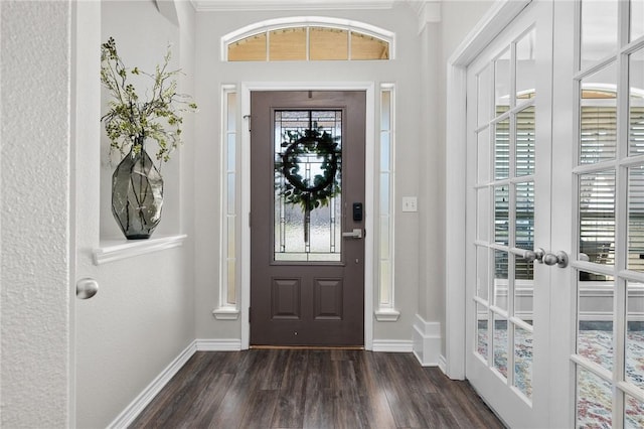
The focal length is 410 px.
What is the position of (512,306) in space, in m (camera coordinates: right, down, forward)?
(0.90, 0.43, 1.92)

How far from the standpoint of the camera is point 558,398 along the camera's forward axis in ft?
5.00

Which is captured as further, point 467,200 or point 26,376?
point 467,200

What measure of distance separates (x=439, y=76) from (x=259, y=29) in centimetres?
141

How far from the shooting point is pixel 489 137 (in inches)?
86.2

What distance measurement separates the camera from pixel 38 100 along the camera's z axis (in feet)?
1.61

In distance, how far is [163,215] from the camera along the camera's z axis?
2.79m

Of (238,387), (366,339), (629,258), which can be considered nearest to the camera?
(629,258)

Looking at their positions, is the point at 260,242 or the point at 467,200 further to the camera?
the point at 260,242

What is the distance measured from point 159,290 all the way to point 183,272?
1.43 ft

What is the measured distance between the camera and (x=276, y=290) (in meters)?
3.14

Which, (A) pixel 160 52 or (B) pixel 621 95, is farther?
(A) pixel 160 52

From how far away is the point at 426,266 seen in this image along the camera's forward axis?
286 cm

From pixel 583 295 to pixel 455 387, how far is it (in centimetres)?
126

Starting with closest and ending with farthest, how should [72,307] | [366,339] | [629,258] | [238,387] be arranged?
1. [72,307]
2. [629,258]
3. [238,387]
4. [366,339]

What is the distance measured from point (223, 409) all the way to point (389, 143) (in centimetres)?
211

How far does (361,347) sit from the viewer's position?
312 centimetres

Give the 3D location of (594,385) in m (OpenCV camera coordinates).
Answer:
(0.90, 0.56, 1.35)

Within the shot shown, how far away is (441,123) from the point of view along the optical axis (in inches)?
108

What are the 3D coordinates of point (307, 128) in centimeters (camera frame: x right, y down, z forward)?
(-11, -66, 312)

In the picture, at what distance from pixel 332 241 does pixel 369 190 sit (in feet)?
1.56

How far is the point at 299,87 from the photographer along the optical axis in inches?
121

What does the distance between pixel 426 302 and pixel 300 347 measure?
1021mm
